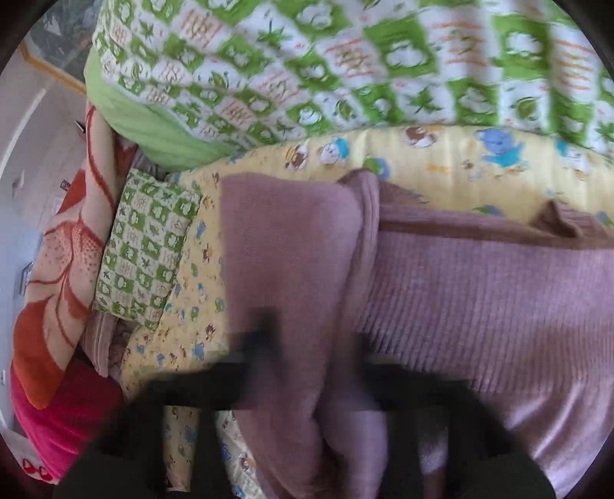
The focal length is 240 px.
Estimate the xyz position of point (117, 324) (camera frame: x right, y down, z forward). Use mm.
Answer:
(-493, 187, 457)

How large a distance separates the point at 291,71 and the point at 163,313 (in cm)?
48.1

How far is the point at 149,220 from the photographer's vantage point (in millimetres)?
377

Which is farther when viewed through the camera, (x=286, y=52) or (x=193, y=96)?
(x=193, y=96)

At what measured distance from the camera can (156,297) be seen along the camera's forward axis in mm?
411

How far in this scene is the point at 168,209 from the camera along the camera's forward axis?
38.3 cm

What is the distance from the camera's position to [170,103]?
21.8 cm

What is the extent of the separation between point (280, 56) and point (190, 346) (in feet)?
1.27

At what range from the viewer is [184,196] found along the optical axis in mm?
399

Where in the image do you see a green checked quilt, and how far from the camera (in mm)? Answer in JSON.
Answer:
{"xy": [345, 65], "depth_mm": 125}

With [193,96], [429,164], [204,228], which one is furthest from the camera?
[204,228]

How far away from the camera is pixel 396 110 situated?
0.15m

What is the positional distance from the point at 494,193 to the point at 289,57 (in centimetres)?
16.8

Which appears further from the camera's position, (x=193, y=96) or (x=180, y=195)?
(x=180, y=195)

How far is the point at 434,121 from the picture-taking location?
0.13 meters

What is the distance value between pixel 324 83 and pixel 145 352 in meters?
0.61

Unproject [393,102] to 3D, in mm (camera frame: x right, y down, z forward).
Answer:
(67, -112, 142)

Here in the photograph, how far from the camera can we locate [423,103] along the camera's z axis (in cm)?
12.6
